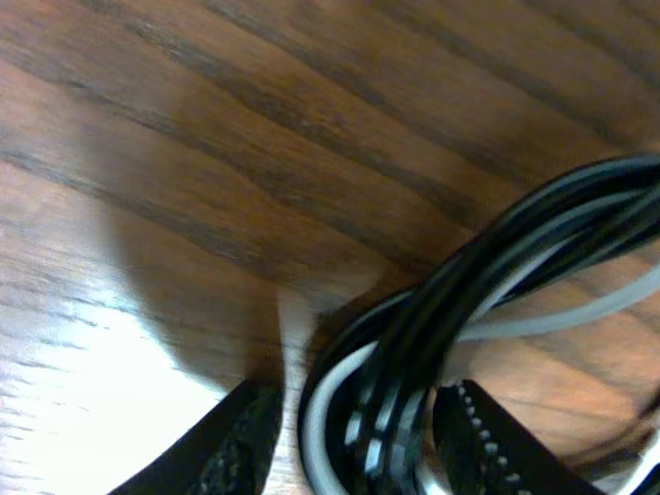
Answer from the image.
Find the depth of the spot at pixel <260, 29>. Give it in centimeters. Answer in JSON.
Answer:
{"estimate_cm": 7.0}
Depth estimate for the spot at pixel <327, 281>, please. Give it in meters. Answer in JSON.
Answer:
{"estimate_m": 0.088}
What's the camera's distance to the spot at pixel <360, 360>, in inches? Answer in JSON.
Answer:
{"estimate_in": 3.4}
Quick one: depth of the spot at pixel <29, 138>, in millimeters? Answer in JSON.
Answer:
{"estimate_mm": 73}
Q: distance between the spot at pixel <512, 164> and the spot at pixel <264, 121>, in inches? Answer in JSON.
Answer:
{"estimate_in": 1.8}
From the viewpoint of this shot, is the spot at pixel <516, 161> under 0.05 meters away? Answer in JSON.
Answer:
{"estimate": false}
